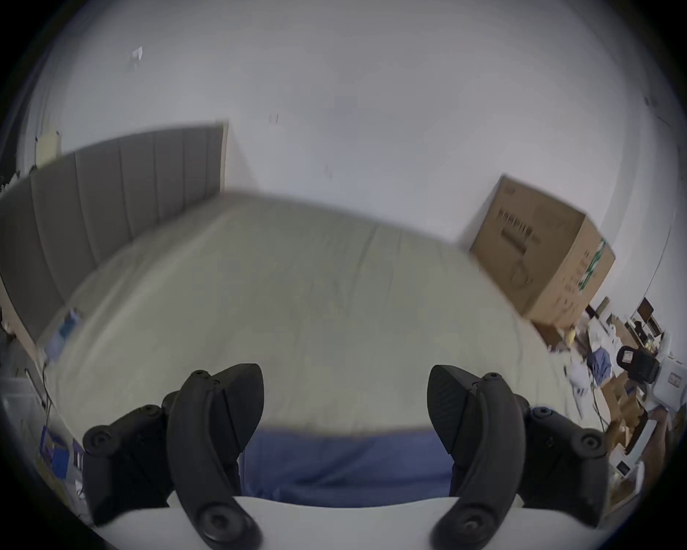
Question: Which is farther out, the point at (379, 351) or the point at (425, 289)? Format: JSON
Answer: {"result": "point at (425, 289)"}

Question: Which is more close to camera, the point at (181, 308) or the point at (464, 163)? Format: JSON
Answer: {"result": "point at (181, 308)"}

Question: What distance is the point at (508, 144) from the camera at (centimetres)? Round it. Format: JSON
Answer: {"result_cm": 75}

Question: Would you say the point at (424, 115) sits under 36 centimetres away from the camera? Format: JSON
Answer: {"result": false}

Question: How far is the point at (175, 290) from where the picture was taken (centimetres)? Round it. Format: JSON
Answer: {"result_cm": 38}

